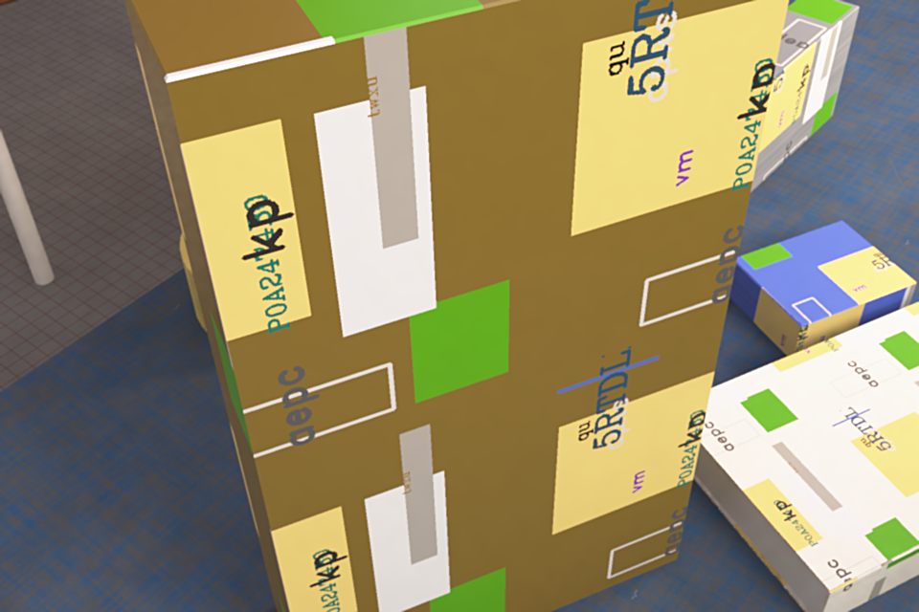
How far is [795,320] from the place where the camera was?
2.024 ft

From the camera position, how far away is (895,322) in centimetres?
61.3

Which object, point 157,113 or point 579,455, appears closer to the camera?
point 157,113

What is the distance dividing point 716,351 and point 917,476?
169mm

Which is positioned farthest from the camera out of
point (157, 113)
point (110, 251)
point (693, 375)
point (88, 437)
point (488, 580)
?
point (110, 251)

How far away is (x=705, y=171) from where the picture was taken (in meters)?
0.37

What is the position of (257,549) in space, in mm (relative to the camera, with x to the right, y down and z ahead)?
(-102, 122, 545)

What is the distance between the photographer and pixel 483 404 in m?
0.40

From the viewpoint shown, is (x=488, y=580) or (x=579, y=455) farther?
(x=488, y=580)

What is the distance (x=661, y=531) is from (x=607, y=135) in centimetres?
24.0

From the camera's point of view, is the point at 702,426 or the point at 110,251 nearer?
the point at 702,426

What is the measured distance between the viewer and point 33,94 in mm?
2010

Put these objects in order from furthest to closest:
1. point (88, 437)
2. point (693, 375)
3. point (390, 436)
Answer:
1. point (88, 437)
2. point (693, 375)
3. point (390, 436)

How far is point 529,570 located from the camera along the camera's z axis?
1.584 ft

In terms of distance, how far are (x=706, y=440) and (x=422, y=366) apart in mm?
235

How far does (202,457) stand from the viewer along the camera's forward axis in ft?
1.93

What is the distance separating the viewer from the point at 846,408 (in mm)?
566

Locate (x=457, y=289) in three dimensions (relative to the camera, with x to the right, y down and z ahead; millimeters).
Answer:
(-1, -5, 352)

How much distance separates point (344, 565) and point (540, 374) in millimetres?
109

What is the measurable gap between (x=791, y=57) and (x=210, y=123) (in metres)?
0.53

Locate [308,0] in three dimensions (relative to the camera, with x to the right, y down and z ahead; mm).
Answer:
(-41, -83, 293)

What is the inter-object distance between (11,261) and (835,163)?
129.8cm

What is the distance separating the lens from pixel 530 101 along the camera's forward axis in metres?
0.32
